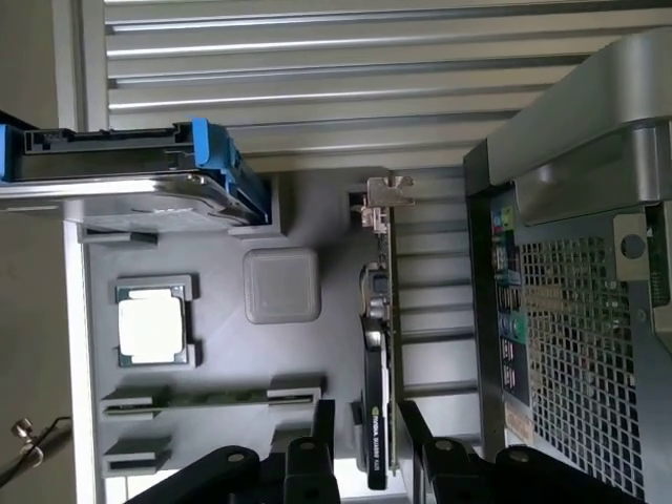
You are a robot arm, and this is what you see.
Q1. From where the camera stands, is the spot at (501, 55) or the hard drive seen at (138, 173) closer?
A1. The hard drive seen at (138, 173).

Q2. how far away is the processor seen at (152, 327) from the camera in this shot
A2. 0.278 m.

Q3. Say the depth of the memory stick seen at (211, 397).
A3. 0.284 m.

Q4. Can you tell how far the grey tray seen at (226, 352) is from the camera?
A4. 0.292 m.

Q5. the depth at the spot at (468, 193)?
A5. 0.285 m.

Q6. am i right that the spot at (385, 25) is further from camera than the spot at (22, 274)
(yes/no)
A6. No.

